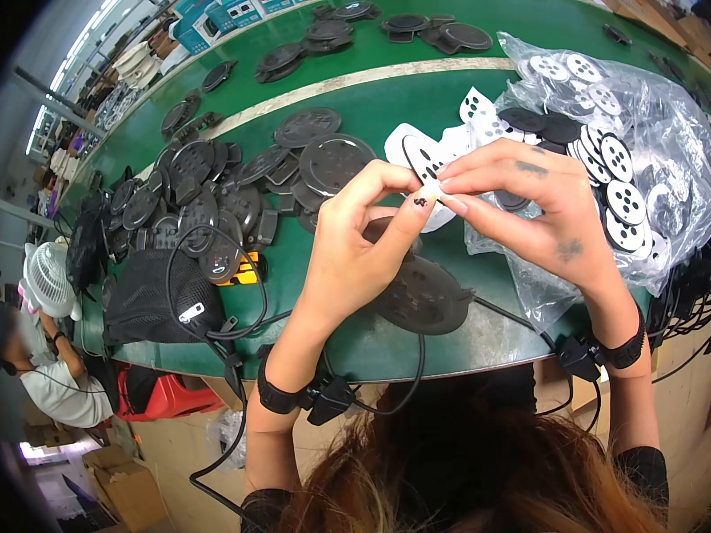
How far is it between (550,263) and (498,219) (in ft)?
0.140

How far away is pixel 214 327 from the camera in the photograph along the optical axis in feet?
0.997

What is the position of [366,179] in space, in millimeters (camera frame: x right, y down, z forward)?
(6, -50, 152)

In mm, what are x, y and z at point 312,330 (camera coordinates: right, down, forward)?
(-31, 45, 189)

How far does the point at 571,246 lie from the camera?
0.382ft

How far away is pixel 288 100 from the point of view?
37.0cm

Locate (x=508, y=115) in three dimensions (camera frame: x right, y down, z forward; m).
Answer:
(0.188, -0.193, 0.266)

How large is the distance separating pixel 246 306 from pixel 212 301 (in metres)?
0.046

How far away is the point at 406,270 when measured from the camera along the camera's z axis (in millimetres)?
185

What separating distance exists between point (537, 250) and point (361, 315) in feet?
0.646

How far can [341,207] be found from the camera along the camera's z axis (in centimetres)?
15.5

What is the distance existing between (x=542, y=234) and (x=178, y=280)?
37.5 centimetres

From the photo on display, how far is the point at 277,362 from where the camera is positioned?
219 mm

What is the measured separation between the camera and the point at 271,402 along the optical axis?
0.231 meters

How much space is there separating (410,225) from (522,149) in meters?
0.081

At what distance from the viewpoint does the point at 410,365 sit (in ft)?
0.859

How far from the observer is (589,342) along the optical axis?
0.630ft
